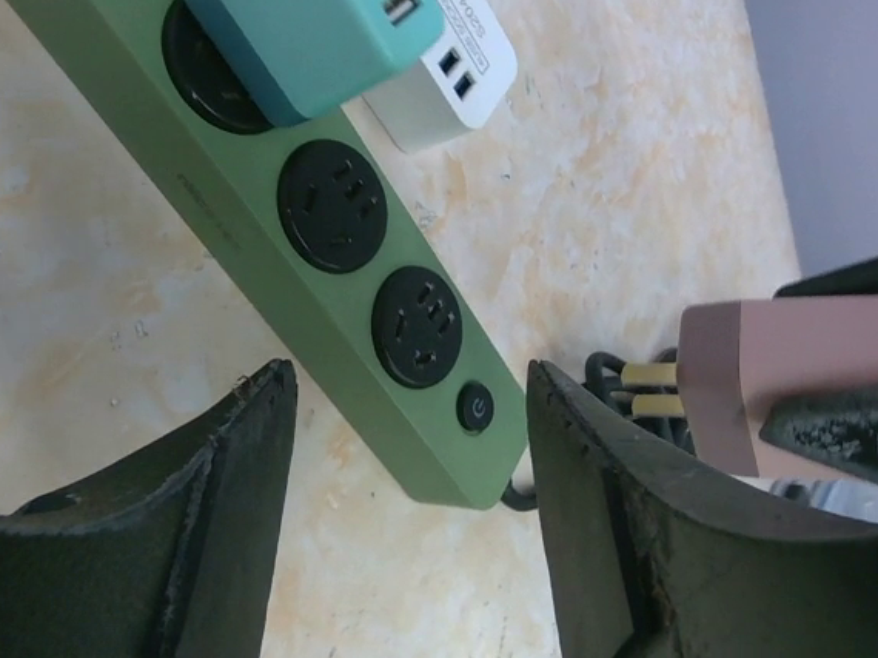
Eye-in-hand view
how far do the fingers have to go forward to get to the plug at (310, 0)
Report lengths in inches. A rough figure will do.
2 inches
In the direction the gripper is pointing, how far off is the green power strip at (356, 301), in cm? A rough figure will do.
4 centimeters
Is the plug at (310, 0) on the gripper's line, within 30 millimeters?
no
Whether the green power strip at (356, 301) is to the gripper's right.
no
